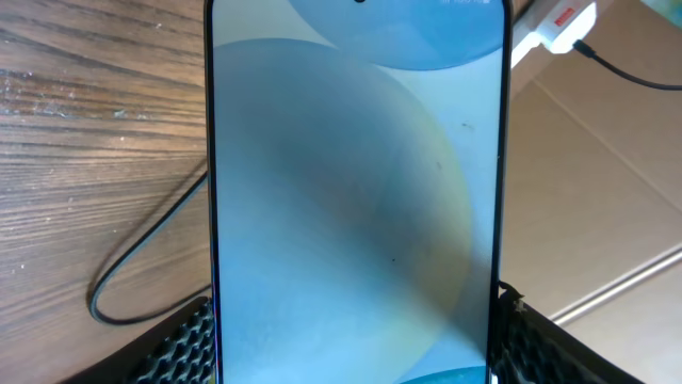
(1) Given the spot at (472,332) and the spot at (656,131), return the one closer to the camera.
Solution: spot at (472,332)
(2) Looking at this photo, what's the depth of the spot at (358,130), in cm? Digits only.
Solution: 7.6
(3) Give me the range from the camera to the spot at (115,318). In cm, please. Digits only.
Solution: 29.9
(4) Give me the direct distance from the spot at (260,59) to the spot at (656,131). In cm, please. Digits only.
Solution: 87.0
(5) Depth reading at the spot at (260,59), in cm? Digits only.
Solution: 7.2
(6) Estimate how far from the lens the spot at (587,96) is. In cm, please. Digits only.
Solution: 71.3
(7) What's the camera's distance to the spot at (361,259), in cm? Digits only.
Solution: 8.3
